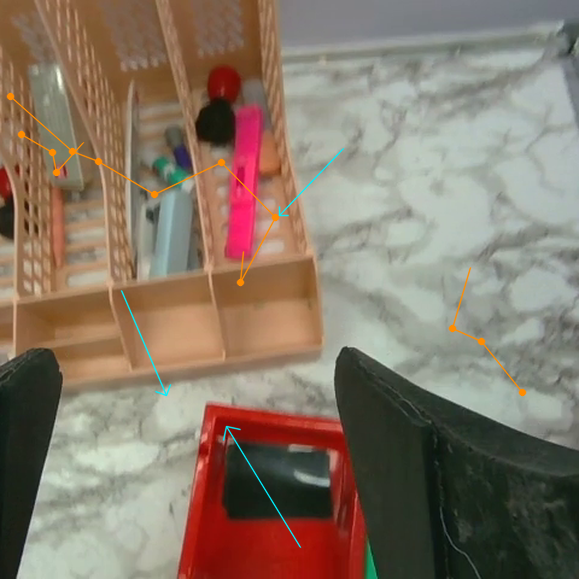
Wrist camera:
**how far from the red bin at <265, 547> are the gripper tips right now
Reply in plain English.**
0.327m away.

